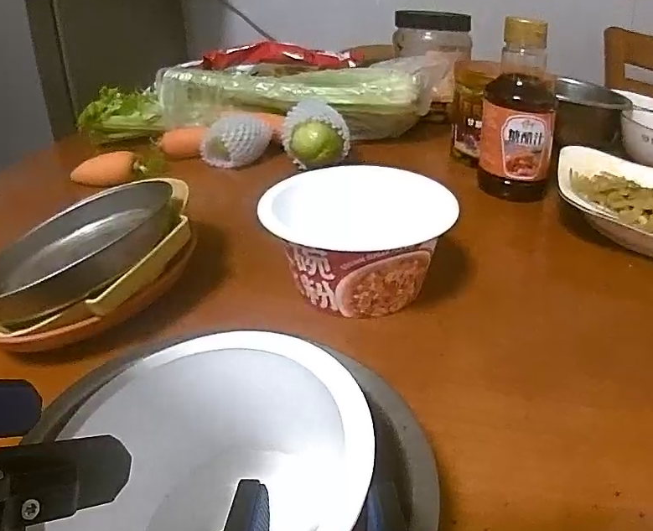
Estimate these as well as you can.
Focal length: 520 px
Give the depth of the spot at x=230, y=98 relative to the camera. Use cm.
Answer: 51.9 centimeters
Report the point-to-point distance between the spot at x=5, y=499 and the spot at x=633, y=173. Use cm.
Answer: 51.1 centimeters
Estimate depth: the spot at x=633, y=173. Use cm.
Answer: 42.4 centimeters
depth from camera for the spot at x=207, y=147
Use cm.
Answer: 48.1 centimeters
